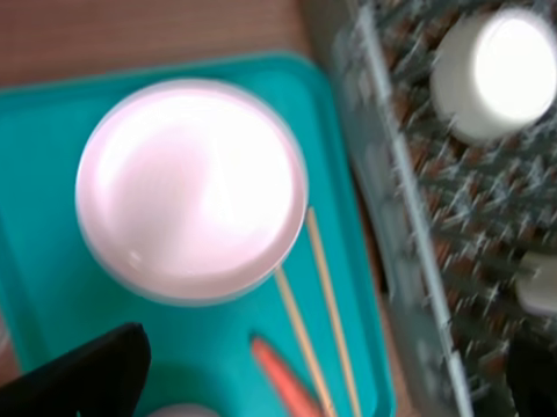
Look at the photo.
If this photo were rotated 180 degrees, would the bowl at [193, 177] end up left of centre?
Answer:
No.
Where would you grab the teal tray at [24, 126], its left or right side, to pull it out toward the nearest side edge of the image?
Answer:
Left.
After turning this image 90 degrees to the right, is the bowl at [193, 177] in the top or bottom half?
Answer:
Top.
